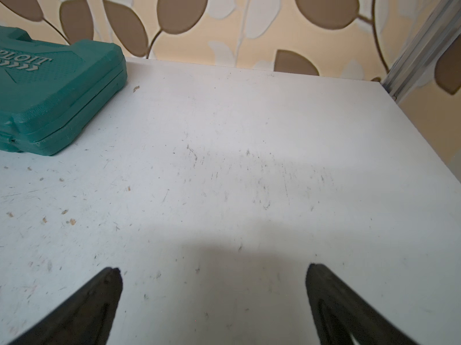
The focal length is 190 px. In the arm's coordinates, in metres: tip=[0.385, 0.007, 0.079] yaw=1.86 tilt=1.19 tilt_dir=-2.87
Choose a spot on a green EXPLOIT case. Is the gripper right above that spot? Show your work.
Green EXPLOIT case: pixel (18, 91)
Where the gripper would land: (207, 306)
Error right in the picture ≈ -0.214 m
Error up in the picture ≈ 0.174 m
Picture right, in the arm's axes = (cos(yaw), sin(yaw)) = (cos(1.86), sin(1.86)) = (-0.285, 0.958)
Picture up, in the arm's axes = (-sin(yaw), cos(yaw)) = (-0.958, -0.285)
Move = error right * picture right + error up * picture up = -0.214 * (-0.285, 0.958) + 0.174 * (-0.958, -0.285) = (-0.106, -0.255) m
Goal = tip + move = (0.385, 0.007) + (-0.106, -0.255) = (0.279, -0.248) m
Distance to move = sqrt((-0.106)^2 + (-0.255)^2) = 0.276 m
Lined up (within 0.02 m)? 0.276 >= 0.02, so no
